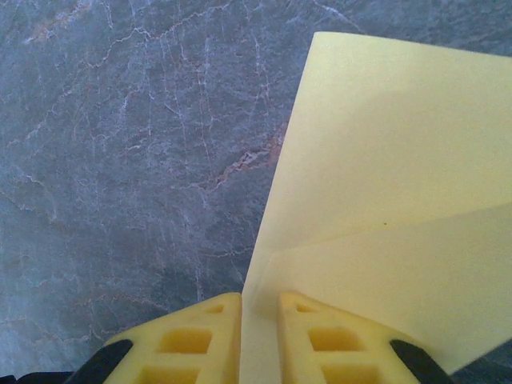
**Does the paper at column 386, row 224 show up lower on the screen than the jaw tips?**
no

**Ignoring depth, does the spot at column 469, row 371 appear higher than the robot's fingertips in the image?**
no

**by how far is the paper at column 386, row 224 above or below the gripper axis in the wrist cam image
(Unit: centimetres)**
up by 3.2

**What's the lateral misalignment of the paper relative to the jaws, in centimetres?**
right by 3.1

